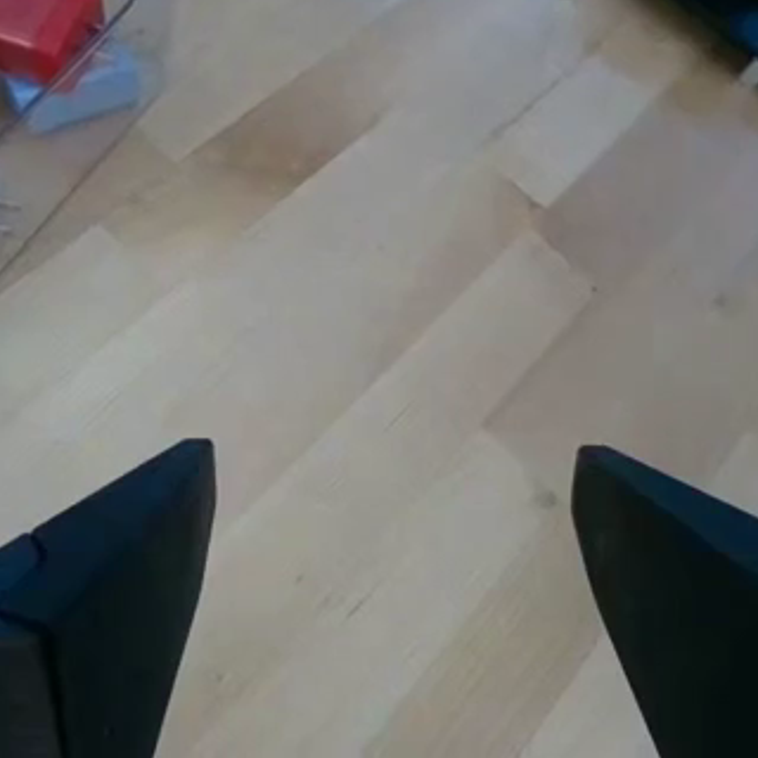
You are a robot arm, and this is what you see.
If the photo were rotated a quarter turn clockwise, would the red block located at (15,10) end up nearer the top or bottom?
top
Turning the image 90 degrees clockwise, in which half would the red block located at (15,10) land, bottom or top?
top
